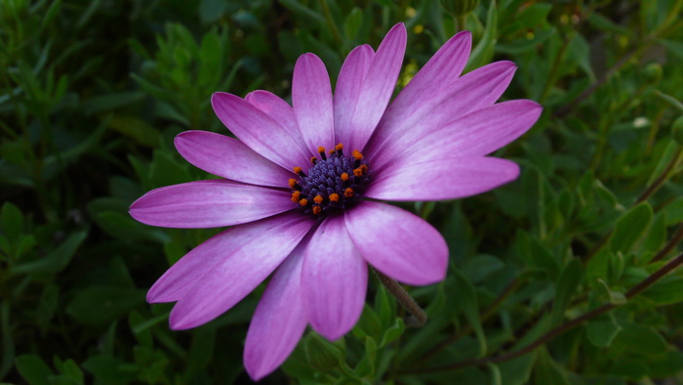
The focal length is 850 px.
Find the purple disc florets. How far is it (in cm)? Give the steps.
Position in the image: (330, 182)
Edge pixels: (295, 202), (366, 162)
Span in pixels = sqrt((366 - 295)**2 + (202 - 162)**2) = 81 px
Physical span ~ 1.3 cm
Distance from the camera = focal length * physical span / span in pixels = 850 * 1.3 / 81 = 13.6 cm
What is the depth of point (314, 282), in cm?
11.2
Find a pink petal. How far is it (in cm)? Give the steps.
Position in the image: (209, 205)
Edge pixels: (129, 209), (291, 201)
Span in pixels = sqrt((291 - 129)**2 + (209 - 201)**2) = 162 px
Physical span ~ 2.5 cm
Distance from the camera = focal length * physical span / span in pixels = 850 * 2.5 / 162 = 13.1 cm
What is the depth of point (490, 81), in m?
0.122
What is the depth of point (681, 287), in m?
0.142
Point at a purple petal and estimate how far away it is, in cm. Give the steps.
Position in the image: (214, 255)
Edge pixels: (147, 296), (294, 212)
Span in pixels = sqrt((294 - 147)**2 + (296 - 212)**2) = 169 px
Physical span ~ 2.5 cm
Distance from the camera = focal length * physical span / span in pixels = 850 * 2.5 / 169 = 12.6 cm
